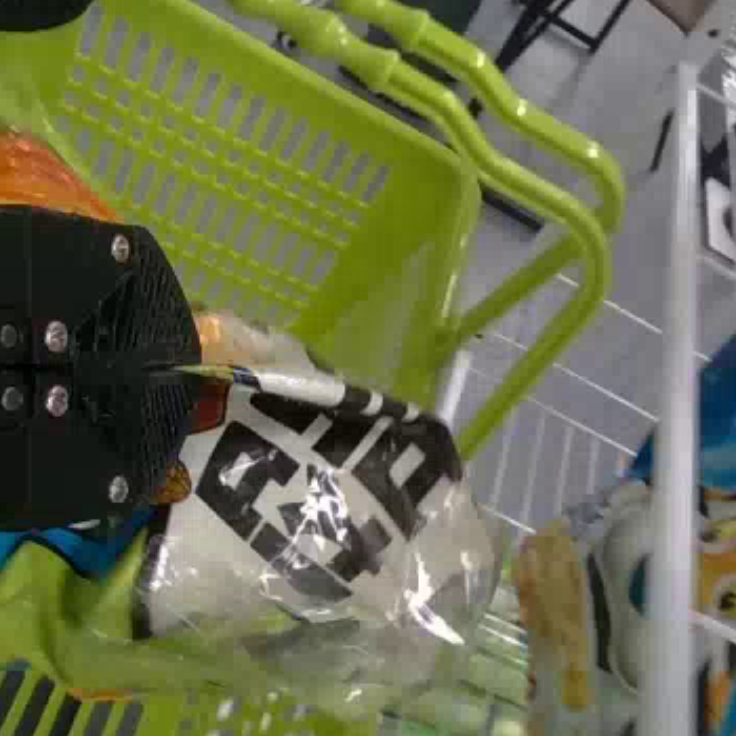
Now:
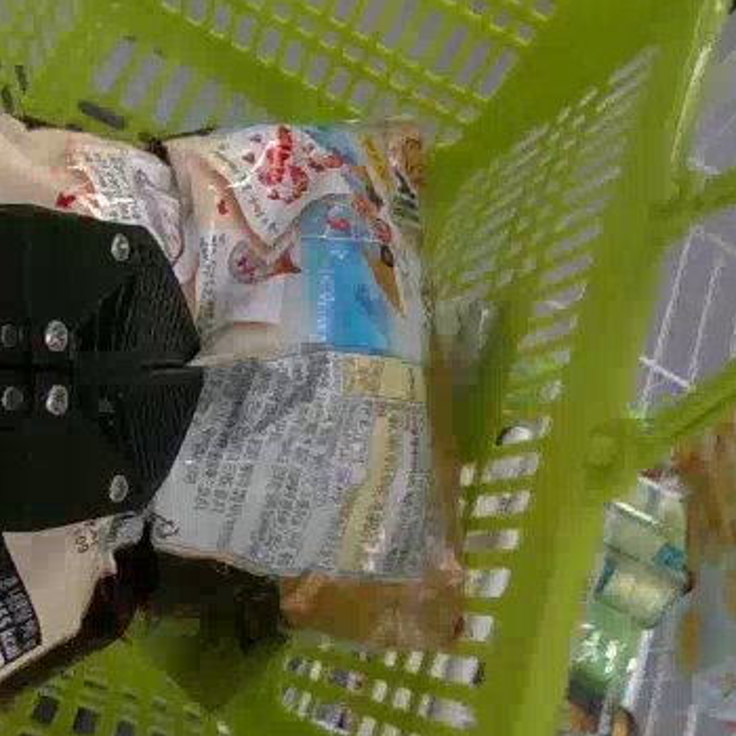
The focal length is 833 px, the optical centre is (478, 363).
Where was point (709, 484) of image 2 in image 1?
[539, 601]
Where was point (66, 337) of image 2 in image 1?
on the gripper
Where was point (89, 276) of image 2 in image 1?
on the gripper
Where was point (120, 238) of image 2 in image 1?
on the gripper
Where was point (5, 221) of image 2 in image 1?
on the gripper
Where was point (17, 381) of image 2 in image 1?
on the gripper
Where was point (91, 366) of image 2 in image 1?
on the gripper
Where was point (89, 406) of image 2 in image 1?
on the gripper
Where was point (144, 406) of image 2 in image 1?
on the gripper
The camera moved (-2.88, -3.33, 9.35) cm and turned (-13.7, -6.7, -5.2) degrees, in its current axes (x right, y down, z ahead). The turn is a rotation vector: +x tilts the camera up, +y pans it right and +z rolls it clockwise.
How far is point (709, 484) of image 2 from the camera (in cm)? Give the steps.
Match in image 1: (539, 601)
Lens distortion: small
Without the rotation = (539, 601) rotated by (13.7, 6.7, 5.2) degrees = (622, 406)
Disparity in x = 622 - 709 = -87 px
Pixels from centre = 622 - 478 = 144 px
Depth = (focal length * move right - pixels from centre * move ahead) / disparity = (833 * (-2.88) - 144 * 9.35) / (-87) = (-2399.04 - 1346.4) / (-87) = -3745.44 / (-87) = 43.1 cm
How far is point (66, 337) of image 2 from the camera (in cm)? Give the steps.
Match in image 1: it moves with the camera, so can't triangulate
Depth ≈ 13.2 cm
